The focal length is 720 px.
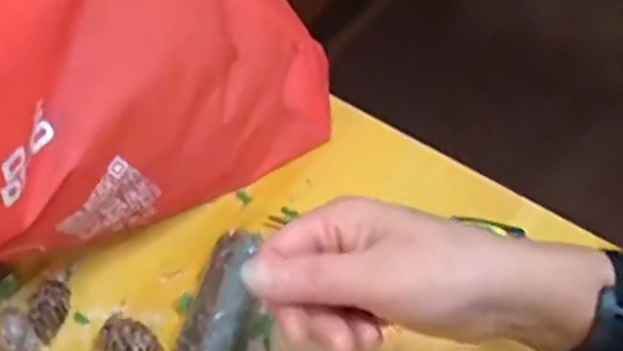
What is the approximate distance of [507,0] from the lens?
681mm

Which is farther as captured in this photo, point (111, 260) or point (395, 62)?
point (395, 62)

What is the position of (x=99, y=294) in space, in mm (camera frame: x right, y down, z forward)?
(-131, 74, 454)

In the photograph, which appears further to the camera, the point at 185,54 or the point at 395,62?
the point at 395,62

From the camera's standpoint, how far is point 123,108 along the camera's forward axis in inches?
15.46

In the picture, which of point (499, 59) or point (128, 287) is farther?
point (499, 59)

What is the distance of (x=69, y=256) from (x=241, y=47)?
0.570ft

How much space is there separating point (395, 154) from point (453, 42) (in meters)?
0.303

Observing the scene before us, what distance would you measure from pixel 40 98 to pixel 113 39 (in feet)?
0.187

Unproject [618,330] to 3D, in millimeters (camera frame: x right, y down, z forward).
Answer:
(125, 63, 285)

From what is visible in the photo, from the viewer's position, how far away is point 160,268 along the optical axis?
45.8cm

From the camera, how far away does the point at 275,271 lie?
0.278m

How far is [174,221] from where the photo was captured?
477mm

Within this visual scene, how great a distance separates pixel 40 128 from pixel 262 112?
156 mm

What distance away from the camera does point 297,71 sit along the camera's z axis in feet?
1.630

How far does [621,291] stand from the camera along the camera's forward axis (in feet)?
0.951

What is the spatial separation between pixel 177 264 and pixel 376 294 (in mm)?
211

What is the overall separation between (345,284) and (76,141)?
0.172m

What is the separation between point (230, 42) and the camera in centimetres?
45.1

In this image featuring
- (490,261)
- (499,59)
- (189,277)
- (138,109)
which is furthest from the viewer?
(499,59)

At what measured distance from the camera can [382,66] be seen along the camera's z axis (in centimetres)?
84.6

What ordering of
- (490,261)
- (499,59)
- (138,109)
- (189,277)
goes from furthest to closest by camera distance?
(499,59) > (189,277) > (138,109) > (490,261)

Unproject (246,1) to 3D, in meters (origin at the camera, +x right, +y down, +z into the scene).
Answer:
(-0.042, -0.114, 0.476)
